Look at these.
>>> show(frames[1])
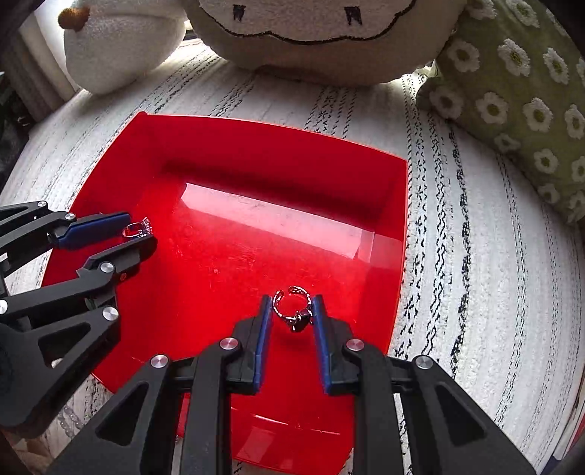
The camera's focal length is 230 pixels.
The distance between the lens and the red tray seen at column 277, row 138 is 5.4 inches.
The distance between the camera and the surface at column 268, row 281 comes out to 5.7 inches.
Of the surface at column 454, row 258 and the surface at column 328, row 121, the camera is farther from the surface at column 328, row 121.
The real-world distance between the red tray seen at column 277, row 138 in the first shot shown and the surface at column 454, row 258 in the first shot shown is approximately 6.5 inches.
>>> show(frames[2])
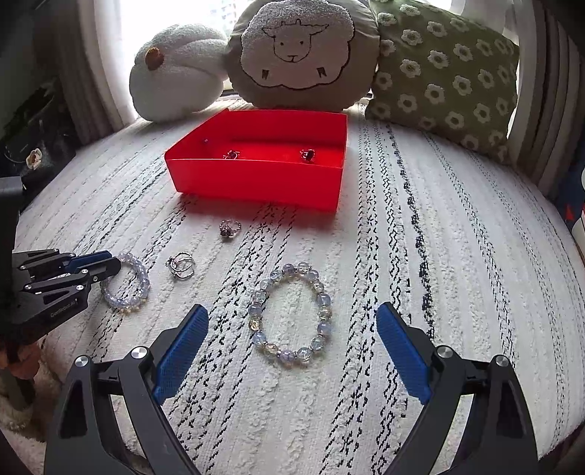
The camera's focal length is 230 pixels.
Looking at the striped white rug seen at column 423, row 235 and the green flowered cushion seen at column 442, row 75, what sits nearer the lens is the striped white rug.
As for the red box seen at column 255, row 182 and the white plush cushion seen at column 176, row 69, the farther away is the white plush cushion.
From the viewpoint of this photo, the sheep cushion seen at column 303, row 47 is 13.5 inches away.
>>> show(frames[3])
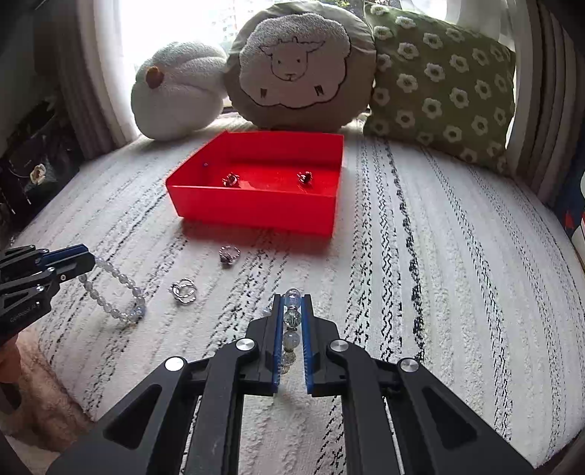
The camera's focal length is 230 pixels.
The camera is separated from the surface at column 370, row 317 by 6.9 inches.
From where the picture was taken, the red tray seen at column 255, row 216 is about 9.6 inches away.
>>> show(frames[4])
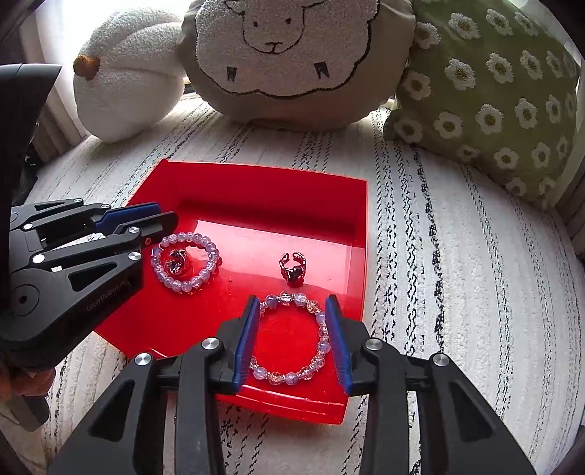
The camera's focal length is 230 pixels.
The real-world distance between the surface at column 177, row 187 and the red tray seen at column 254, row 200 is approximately 3.5 inches.
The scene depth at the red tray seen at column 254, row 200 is 8.6 inches.
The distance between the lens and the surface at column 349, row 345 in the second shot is 5.6 inches.
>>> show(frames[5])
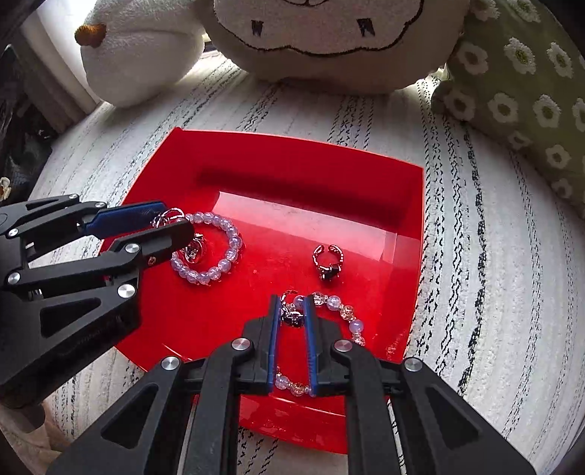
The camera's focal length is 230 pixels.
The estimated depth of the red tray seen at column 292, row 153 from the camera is 6.3 inches.
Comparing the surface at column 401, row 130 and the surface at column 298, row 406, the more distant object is the surface at column 401, row 130.
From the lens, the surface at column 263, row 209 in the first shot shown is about 6.4 inches away.
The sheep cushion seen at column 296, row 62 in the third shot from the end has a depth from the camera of 14.4 inches.
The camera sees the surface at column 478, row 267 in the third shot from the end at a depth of 7.8 inches.
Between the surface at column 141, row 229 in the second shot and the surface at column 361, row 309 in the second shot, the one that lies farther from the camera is the surface at column 141, row 229 in the second shot.
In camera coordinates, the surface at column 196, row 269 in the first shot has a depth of 5.8 inches.
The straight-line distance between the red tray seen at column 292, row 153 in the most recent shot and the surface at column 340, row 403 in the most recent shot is 7.1 inches.
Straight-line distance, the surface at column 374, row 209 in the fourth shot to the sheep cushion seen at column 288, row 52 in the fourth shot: 8.4 inches.
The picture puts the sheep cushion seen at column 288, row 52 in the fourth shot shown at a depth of 8.3 inches.
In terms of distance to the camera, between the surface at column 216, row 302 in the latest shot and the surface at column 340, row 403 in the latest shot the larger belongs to the surface at column 216, row 302 in the latest shot.
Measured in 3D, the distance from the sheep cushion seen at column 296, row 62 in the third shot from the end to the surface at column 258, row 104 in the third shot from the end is 5.1 inches.
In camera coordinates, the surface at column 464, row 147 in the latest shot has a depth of 8.0 inches.
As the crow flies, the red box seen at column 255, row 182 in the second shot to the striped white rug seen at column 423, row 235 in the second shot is 7.2 inches.
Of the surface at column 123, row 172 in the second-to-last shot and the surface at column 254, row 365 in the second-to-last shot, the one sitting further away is the surface at column 123, row 172 in the second-to-last shot.
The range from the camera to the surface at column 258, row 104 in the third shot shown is 17.7 inches.
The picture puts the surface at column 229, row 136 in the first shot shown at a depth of 5.6 inches.
